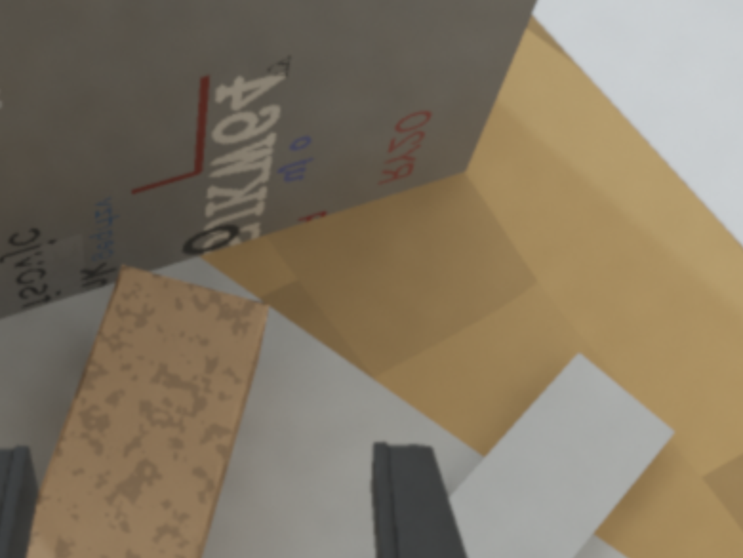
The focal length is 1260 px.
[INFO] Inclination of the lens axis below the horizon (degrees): 61 degrees
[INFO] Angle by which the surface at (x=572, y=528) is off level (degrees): 0 degrees
